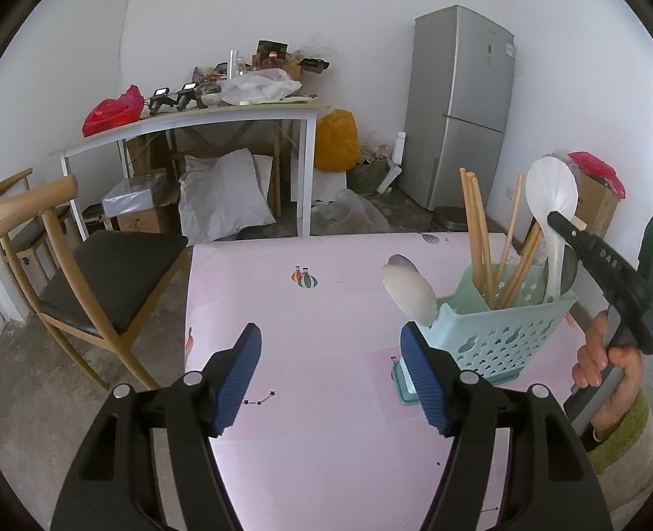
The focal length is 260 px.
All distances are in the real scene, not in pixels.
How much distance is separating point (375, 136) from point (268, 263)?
1.877 metres

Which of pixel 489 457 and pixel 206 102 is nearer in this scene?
pixel 489 457

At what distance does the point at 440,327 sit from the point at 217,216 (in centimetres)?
136.3

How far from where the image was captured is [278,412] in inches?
9.16

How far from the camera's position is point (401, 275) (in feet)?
0.609

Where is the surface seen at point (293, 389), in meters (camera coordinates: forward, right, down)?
(0.258, -0.036, 0.133)

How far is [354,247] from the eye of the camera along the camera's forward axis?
0.492 m

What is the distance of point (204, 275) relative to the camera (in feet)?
1.318

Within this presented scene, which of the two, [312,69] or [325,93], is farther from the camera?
[325,93]

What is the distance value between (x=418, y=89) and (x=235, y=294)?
2.053 m

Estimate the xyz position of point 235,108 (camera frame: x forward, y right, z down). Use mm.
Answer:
(657, -279, -473)

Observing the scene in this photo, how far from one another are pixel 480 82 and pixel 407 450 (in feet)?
6.544

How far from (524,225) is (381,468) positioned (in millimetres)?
2021

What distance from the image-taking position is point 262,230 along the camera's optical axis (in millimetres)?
1466

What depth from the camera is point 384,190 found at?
2025 millimetres

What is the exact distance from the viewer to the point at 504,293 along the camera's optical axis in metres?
0.216

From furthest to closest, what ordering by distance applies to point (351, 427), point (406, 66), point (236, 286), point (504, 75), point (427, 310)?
1. point (406, 66)
2. point (504, 75)
3. point (236, 286)
4. point (351, 427)
5. point (427, 310)

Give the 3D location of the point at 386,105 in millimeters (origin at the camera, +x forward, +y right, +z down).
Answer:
(1789, 482, -1290)

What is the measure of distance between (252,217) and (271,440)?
1346 millimetres

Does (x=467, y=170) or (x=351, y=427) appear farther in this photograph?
(x=467, y=170)

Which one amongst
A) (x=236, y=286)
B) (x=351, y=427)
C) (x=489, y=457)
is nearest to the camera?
(x=489, y=457)

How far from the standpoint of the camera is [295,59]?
1358 millimetres

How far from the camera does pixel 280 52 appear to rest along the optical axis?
1.252m
